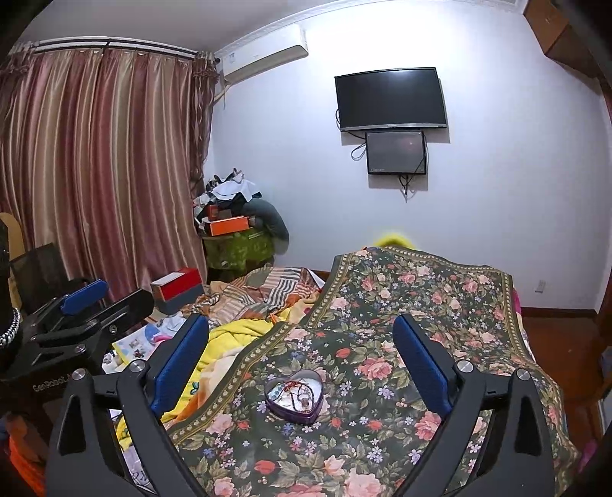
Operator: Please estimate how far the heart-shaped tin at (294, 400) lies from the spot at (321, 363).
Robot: approx 11.3 centimetres
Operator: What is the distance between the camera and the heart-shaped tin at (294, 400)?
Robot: Approximately 32.6 centimetres.
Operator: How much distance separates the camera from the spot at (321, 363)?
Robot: Looks like 42.5 centimetres.
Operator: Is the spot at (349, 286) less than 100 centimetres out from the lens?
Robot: Yes.
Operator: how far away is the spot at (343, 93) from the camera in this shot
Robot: The spot at (343, 93) sits about 134.2 centimetres away.
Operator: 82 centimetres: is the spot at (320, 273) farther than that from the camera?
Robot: Yes.
